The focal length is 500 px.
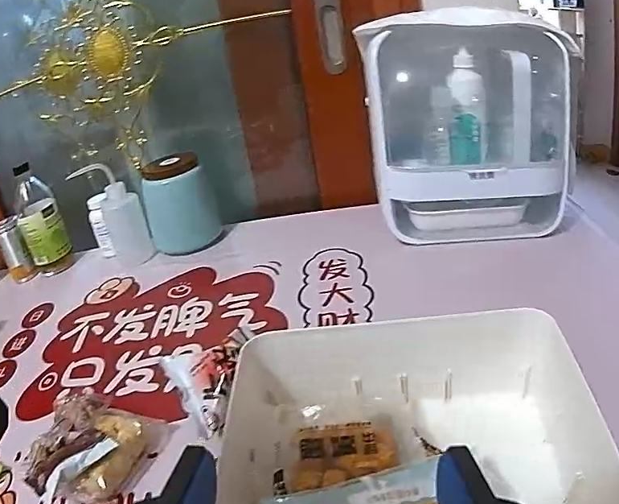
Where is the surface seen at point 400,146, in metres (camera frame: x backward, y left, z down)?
(-0.595, -0.111, -0.133)

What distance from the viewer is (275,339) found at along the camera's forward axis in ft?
1.243

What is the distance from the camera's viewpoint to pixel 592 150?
9.648ft

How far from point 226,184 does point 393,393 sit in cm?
55.1

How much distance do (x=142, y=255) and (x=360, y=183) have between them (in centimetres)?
36.7

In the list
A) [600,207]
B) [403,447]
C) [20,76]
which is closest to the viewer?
[403,447]

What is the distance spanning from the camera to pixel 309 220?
2.530ft

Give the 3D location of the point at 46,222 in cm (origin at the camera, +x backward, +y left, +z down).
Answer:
(-73.2, 43.3, -6.2)

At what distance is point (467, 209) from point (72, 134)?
658mm

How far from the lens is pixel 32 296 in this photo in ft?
2.343

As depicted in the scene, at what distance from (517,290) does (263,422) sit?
33.4 cm

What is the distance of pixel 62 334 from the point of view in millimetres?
598

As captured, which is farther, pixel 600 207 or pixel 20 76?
pixel 600 207

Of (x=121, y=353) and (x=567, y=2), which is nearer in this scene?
(x=121, y=353)

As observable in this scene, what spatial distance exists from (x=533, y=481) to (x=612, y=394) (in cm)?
13.0

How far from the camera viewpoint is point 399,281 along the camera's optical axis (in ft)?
1.912

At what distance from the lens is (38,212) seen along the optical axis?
2.357 feet

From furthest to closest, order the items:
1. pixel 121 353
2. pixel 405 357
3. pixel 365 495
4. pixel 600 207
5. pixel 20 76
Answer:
pixel 600 207 → pixel 20 76 → pixel 121 353 → pixel 405 357 → pixel 365 495

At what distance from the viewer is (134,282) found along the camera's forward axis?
68.8 cm

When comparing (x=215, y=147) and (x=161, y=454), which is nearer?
(x=161, y=454)

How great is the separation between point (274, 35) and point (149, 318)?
45.9 cm

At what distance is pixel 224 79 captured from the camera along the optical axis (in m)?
0.755

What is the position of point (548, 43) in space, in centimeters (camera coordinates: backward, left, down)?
(-51.5, -28.5, -26.6)
